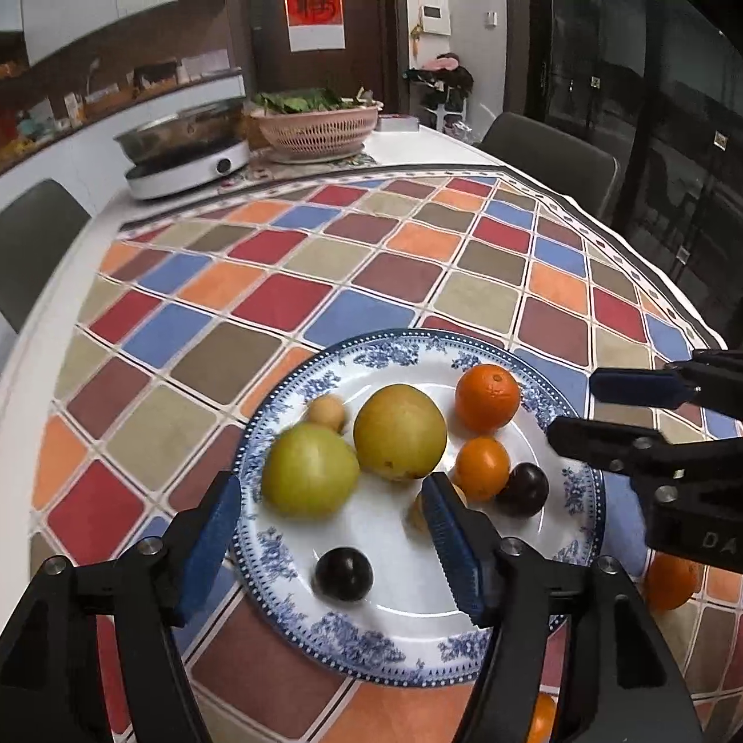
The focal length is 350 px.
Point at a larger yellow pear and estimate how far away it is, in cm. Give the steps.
Location: (399, 439)
Endpoints: (381, 478), (419, 389)
Size in the image = sqrt((419 - 381)^2 + (478 - 389)^2) = 97 px
Actual size: about 4.9 cm
Distance = focal length * actual size / size in the image = 350 * 4.9 / 97 = 17.7 cm
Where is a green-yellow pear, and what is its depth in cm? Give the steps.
Location: (309, 478)
Endpoints: (295, 519), (325, 427)
Size in the image = sqrt((325 - 295)^2 + (519 - 427)^2) = 97 px
Actual size: about 4.5 cm
Distance = focal length * actual size / size in the image = 350 * 4.5 / 97 = 16.2 cm
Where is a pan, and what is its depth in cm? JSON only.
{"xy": [184, 131], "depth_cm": 42.7}
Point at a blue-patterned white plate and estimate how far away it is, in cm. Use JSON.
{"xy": [392, 646], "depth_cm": 13.0}
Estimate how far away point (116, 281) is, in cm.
36.0
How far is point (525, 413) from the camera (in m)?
0.203
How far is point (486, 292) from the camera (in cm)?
29.1
